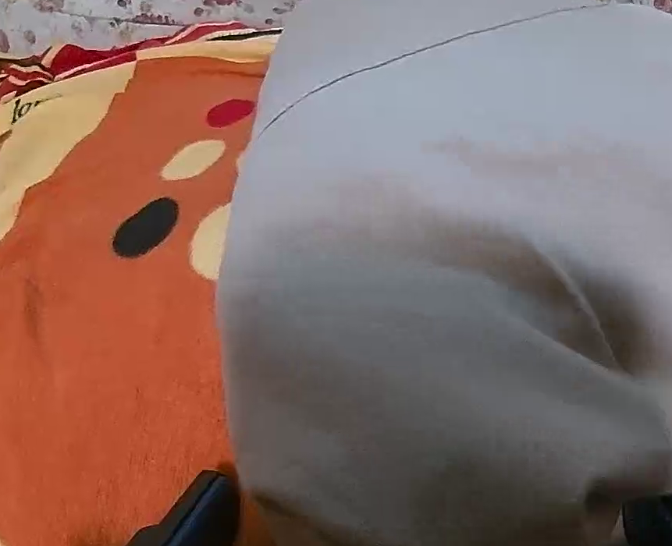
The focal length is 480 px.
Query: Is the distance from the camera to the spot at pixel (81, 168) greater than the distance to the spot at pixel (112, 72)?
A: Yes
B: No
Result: B: No
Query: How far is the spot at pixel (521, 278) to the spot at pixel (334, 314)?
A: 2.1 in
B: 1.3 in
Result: B: 1.3 in
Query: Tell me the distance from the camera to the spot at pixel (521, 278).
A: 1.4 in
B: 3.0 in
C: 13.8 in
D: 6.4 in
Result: B: 3.0 in
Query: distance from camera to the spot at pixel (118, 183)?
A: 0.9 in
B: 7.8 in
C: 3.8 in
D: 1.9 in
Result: B: 7.8 in
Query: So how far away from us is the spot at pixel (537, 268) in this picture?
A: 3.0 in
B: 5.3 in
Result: A: 3.0 in
